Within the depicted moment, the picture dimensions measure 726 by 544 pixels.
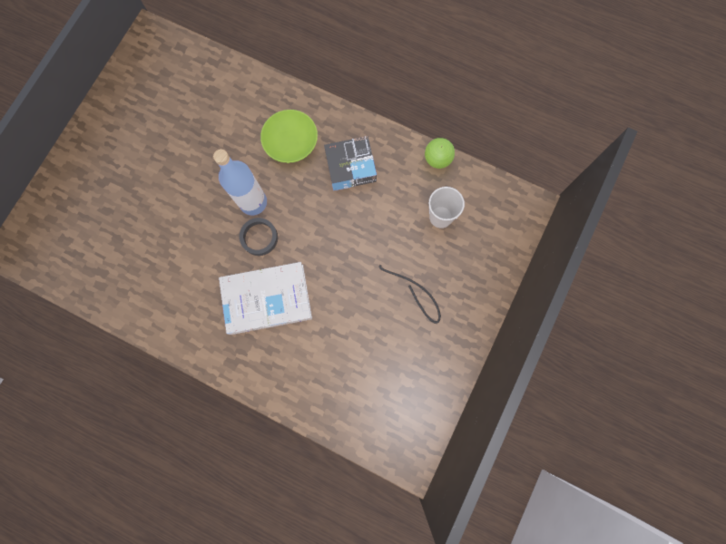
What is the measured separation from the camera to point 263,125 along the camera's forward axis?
4.644 ft

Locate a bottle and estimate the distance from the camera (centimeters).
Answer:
(240, 184), 120.9 centimeters

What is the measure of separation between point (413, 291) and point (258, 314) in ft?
1.30

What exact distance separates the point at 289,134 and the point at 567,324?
4.748ft

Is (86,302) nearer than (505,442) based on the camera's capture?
Yes

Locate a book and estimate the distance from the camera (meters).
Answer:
(265,298), 1.323 meters

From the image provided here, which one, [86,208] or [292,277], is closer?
[292,277]

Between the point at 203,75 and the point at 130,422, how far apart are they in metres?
1.47

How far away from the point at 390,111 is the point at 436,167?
45.01 inches

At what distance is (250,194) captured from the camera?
1273 millimetres

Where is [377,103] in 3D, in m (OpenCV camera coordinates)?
(0.065, -0.781, 2.432)

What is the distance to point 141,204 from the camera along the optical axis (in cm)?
141.6

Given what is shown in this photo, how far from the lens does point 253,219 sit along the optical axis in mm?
1375

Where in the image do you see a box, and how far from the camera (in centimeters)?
(350,163), 136.8 centimeters

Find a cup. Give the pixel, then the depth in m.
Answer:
(445, 206), 1.382 m

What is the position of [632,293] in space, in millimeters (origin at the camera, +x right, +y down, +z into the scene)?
(1147, 91, 2235)

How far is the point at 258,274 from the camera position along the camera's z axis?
52.57 inches

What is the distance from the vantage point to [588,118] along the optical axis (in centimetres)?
239.3

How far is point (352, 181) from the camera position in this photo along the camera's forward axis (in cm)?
137.5

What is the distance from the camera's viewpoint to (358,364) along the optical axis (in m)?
1.32
